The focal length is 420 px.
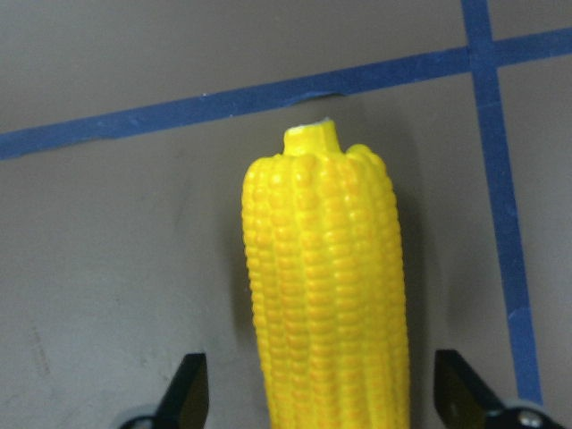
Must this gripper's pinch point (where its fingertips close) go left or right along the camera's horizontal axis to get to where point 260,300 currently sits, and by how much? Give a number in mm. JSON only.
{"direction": "left", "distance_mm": 21}

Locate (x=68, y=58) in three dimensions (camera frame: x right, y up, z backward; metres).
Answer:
(-0.081, 0.058, -0.152)

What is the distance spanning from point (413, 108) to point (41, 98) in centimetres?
13.9

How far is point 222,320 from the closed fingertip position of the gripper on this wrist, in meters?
0.041

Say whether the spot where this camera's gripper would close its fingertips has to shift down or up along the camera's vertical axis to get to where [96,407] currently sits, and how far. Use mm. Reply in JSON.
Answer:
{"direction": "down", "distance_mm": 20}

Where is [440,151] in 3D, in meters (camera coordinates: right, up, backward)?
(0.059, 0.025, -0.159)

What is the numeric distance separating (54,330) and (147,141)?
8.4cm

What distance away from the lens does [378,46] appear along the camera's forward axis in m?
0.154

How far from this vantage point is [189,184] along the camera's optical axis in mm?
159

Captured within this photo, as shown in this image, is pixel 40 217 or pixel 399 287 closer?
pixel 399 287

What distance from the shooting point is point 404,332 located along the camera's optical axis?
0.134 m

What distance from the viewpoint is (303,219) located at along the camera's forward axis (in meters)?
0.119

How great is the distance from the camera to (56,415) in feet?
0.551

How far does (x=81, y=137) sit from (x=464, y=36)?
14.8 cm

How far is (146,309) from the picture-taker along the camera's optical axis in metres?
0.164

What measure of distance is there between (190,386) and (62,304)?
70 mm

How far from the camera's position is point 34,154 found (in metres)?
0.156

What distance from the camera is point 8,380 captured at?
0.166 m

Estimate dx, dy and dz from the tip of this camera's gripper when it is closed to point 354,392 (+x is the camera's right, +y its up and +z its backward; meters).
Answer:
(0.008, 0.005, 0.037)

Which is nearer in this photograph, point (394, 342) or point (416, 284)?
point (394, 342)

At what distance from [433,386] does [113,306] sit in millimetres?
131

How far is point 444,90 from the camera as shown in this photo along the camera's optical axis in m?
0.156

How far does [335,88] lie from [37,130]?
0.369ft

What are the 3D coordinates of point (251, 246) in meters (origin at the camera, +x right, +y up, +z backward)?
(-0.011, -0.009, -0.129)
